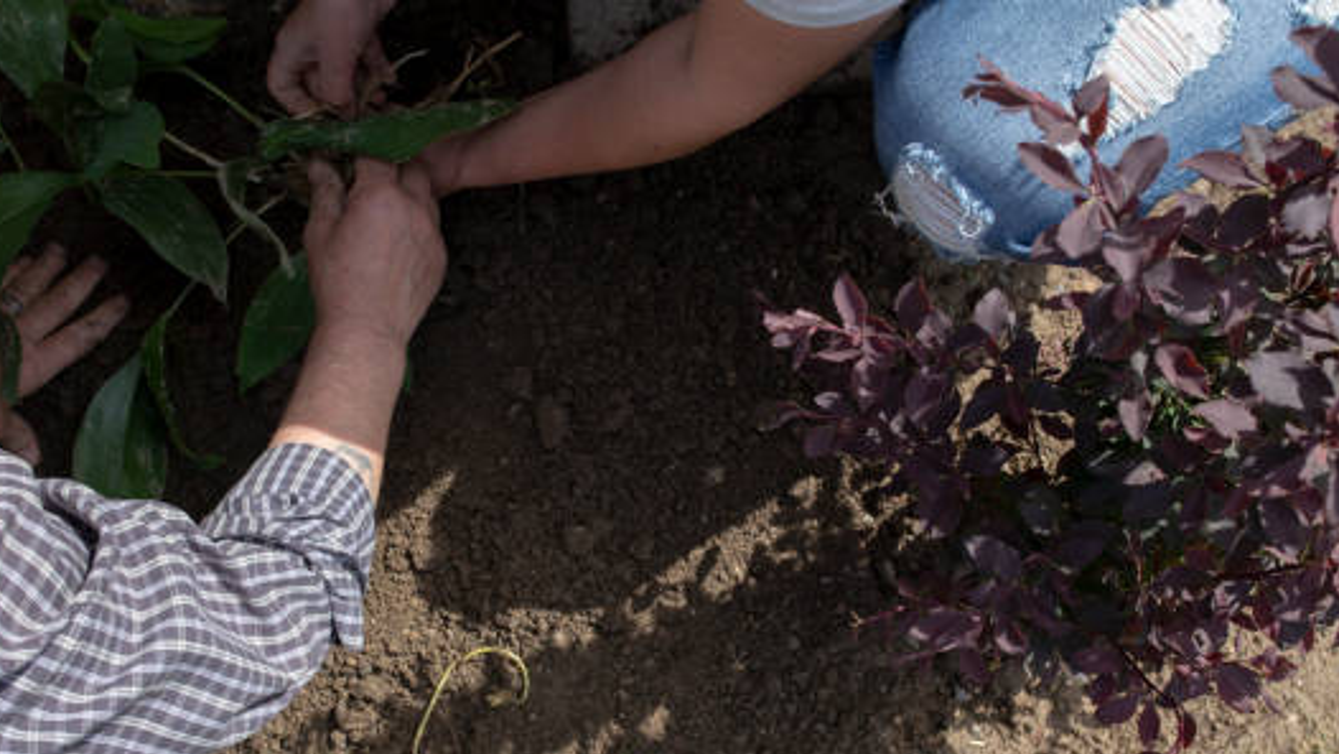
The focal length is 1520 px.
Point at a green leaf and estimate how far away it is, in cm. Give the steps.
Position in the image: (380, 131)
Endpoints: (258, 146), (512, 108)
Span in pixels = √((512 − 258)² + (146 − 108)²) = 257 px
Physical span ≈ 15.0 cm
Distance from the camera = focal length × physical span / span in pixels = 1520 × 15.0 / 257 = 88.7 cm
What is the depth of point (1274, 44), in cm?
78.1
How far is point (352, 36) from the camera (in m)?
0.896
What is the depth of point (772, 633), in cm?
96.2
